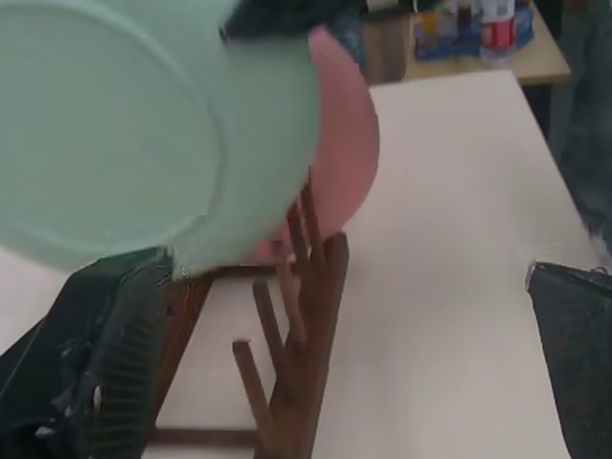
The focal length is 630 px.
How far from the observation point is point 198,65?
21.5cm

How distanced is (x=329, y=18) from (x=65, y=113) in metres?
0.10

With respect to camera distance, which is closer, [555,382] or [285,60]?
[555,382]

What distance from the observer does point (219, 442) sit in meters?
0.32

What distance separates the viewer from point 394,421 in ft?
1.02

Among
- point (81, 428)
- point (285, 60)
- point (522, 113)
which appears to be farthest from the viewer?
point (522, 113)

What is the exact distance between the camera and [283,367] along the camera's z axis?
31.9 centimetres

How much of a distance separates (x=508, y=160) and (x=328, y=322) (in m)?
0.23

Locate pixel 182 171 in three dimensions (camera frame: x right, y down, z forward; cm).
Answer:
(-4.7, -2.2, 24.1)

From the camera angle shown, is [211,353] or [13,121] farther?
[211,353]

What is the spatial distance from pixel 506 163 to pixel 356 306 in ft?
0.64

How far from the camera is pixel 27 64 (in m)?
0.22

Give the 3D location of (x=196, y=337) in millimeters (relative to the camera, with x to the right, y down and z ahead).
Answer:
(-68, 68, 391)

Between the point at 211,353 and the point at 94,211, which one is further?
the point at 211,353

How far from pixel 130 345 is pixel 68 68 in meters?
0.17

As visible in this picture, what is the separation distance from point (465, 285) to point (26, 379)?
34.5cm

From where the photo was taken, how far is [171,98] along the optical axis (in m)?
0.22

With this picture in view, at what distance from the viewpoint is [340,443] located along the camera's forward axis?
0.31 m

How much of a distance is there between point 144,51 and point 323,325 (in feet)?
0.63

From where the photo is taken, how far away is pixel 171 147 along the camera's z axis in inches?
9.24

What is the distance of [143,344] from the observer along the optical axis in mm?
84

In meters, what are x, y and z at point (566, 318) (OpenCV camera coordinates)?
(0.038, 0.013, 0.091)

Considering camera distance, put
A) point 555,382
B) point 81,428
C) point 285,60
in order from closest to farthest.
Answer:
point 81,428
point 555,382
point 285,60
